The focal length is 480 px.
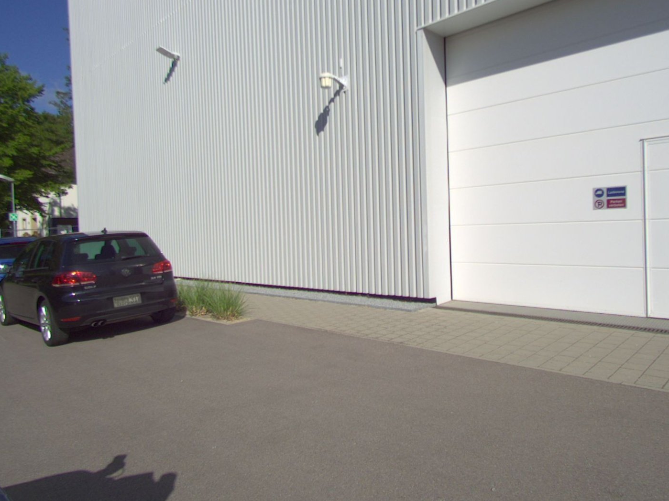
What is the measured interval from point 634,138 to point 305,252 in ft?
19.4

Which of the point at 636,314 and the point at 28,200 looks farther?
the point at 28,200

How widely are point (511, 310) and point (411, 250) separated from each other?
1.79 metres

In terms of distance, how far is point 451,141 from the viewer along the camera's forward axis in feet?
25.9

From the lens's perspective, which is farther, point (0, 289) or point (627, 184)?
point (0, 289)

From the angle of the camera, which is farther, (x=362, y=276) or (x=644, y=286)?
(x=362, y=276)

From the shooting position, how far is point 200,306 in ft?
25.8

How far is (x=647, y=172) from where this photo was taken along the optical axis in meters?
5.94

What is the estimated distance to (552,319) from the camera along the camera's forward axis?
6.77m

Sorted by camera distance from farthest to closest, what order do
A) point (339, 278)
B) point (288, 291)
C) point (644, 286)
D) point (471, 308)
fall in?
point (288, 291) > point (339, 278) > point (471, 308) > point (644, 286)

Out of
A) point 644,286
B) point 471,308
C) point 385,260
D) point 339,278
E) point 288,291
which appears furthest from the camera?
point 288,291

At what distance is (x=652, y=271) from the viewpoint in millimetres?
5963

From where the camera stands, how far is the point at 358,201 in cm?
856

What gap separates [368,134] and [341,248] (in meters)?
2.10

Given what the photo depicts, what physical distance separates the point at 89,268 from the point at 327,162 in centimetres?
448

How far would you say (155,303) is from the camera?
6.85 m

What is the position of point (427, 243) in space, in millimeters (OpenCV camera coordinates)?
(1493, -109, 7552)

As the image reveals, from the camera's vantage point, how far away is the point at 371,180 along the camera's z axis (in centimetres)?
832

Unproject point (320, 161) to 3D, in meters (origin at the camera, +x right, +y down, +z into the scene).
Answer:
(-0.25, -1.68, 9.21)

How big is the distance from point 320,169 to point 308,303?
8.36ft

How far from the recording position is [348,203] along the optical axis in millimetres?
8754

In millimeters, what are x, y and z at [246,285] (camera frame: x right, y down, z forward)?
(-2056, 802, 11436)

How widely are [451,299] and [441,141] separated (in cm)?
257
